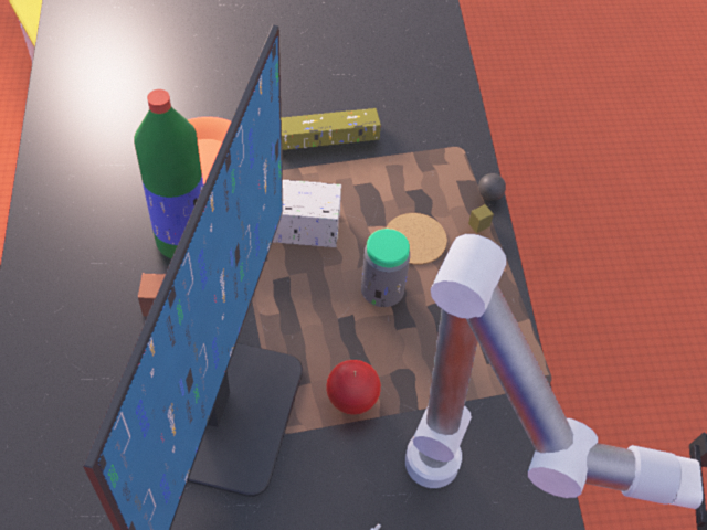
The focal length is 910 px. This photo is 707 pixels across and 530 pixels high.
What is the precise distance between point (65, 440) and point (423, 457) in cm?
49.1

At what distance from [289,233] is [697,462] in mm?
714

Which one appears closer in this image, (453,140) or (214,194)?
(214,194)

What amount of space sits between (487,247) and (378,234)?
456 mm

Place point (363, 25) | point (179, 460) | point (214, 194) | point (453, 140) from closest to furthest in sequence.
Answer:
point (214, 194), point (179, 460), point (453, 140), point (363, 25)

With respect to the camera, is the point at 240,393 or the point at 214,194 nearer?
the point at 214,194

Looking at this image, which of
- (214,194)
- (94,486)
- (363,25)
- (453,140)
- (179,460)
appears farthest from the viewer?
(363,25)

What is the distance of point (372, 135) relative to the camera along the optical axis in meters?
1.593

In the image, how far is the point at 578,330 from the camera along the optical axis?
244.5cm

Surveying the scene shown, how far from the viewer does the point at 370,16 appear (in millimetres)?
1795

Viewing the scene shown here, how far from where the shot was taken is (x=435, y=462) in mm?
1205

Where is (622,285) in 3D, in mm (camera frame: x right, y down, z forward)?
(746, 57, 2537)

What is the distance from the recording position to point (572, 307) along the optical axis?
248.7 centimetres

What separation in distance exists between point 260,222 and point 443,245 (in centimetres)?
38.3

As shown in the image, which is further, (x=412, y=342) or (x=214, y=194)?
(x=412, y=342)

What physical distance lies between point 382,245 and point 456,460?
1.054ft

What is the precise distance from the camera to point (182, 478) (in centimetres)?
107.7

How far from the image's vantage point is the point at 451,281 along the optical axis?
0.866 meters

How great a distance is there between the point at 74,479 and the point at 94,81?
30.00 inches

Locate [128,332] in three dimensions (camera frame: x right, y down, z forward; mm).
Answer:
(-334, 101, 1359)

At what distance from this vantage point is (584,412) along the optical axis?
2.306 m

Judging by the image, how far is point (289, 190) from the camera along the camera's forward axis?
1433 millimetres

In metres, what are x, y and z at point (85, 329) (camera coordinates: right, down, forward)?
(-0.398, 0.096, 1.358)
